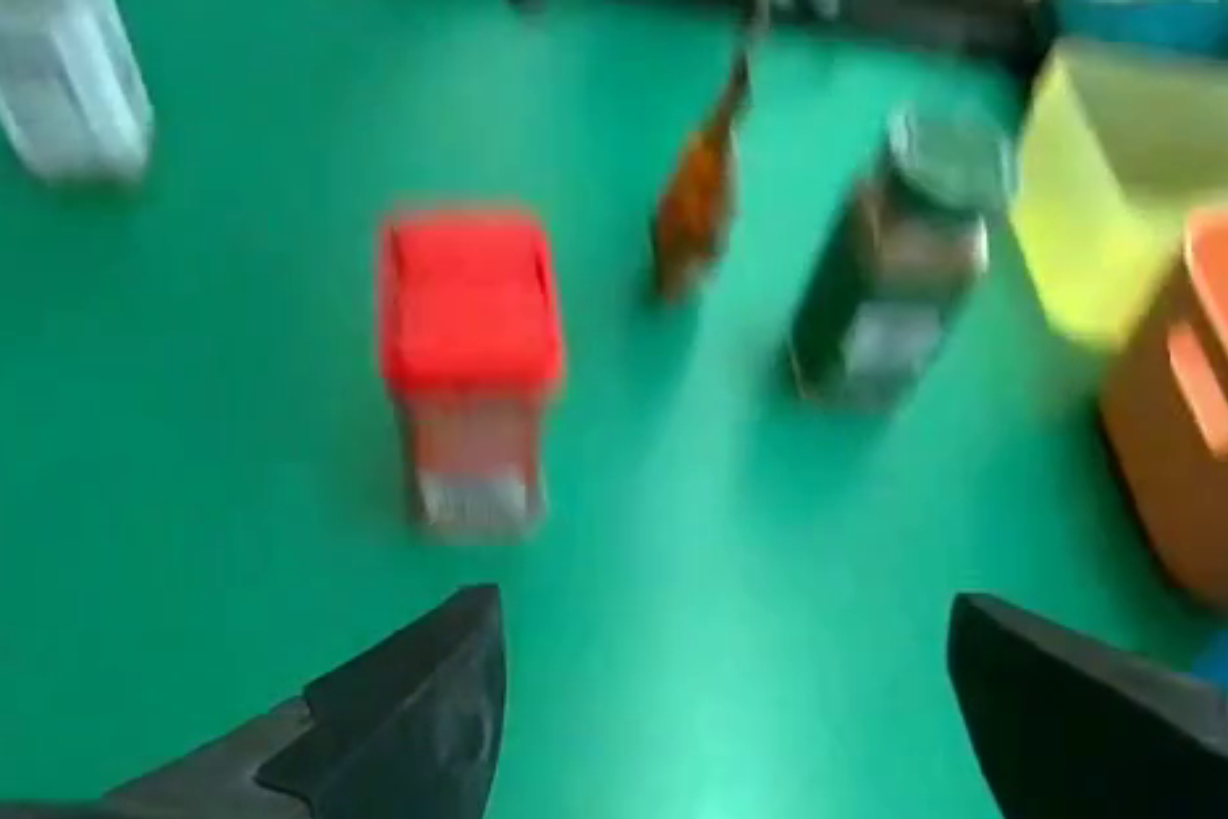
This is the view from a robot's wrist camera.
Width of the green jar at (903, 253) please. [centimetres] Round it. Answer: 5 cm
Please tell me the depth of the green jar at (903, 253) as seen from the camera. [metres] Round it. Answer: 0.27 m
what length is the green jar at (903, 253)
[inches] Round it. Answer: 4 in
